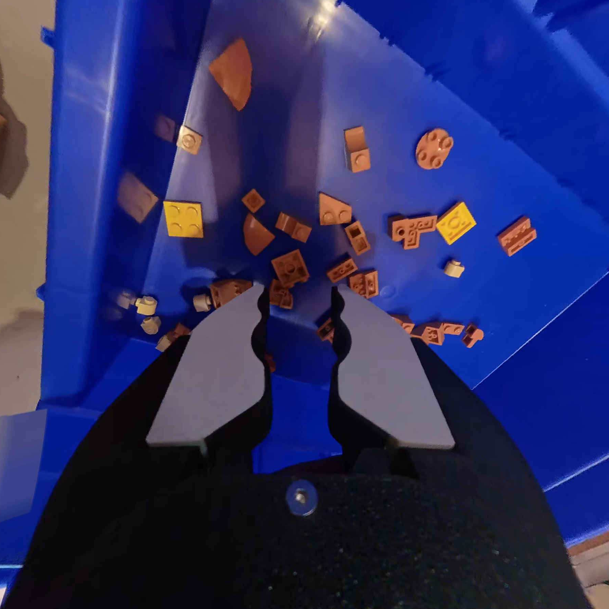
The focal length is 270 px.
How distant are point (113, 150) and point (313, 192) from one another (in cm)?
8.1

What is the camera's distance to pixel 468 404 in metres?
0.072

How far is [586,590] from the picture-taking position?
3.534ft

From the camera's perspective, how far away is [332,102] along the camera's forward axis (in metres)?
0.115

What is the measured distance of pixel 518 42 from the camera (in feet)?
0.262

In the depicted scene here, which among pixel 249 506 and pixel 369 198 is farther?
pixel 369 198

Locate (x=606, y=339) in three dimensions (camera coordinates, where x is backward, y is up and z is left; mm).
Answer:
(-174, -22, -189)

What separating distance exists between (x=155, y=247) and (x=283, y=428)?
0.127m

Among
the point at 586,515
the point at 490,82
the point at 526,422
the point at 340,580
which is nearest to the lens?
the point at 340,580

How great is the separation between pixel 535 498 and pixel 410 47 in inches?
5.67

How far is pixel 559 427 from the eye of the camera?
0.181 meters

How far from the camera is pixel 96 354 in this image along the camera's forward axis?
0.397 feet

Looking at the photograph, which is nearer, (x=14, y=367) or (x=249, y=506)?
(x=249, y=506)

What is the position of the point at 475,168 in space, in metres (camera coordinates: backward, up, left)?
(-0.136, 0.066, -0.084)

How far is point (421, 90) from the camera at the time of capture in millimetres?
117

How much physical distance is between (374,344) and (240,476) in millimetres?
56

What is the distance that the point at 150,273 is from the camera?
14.5cm

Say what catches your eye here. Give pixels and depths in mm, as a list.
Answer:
- yellow square plate (183, 218): 129 mm
- open blue bin (505, 69): 92 mm
